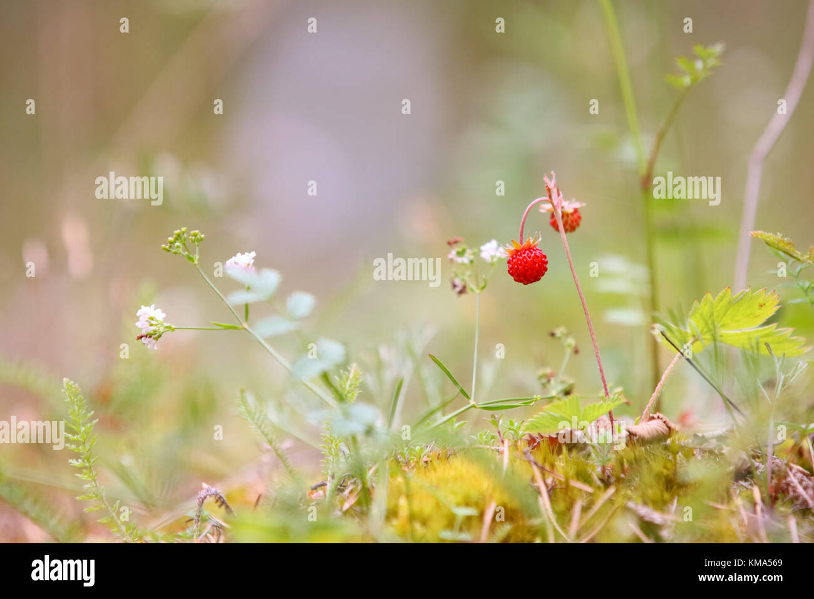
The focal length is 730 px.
the strawberry stem seen at (556, 212) span - 7 centimetres
the small green leaflet seen at (568, 415) major axis length - 3 centimetres
the green flower stem seen at (266, 344) depth estimate - 18 centimetres
